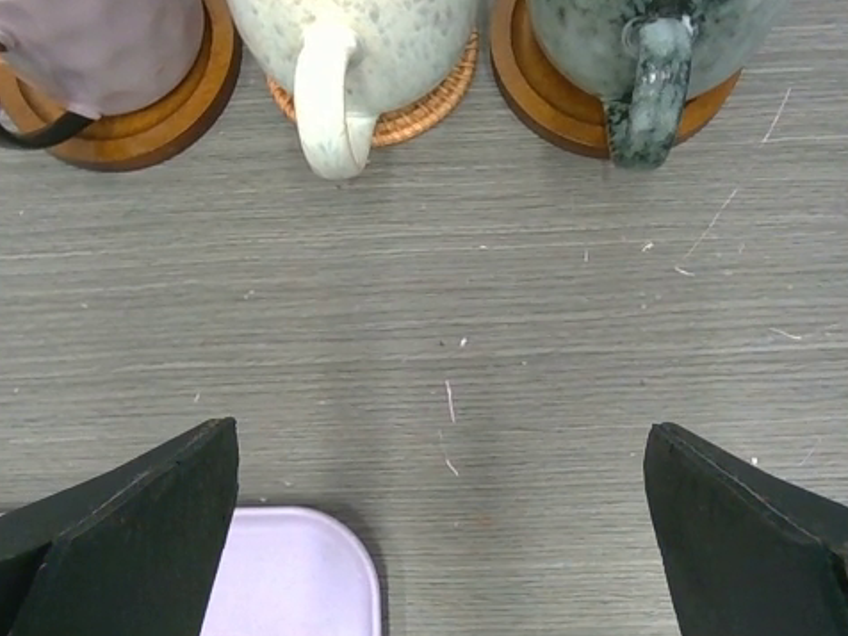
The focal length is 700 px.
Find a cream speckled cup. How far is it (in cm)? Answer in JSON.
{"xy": [353, 8], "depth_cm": 22.2}
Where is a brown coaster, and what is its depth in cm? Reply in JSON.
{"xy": [542, 97], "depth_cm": 29.5}
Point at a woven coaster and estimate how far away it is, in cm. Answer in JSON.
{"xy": [405, 123], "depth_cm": 30.0}
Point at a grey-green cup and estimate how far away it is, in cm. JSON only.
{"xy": [649, 8], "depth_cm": 22.0}
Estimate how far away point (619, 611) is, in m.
0.268
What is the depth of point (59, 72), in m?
0.259
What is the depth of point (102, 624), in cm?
9.3
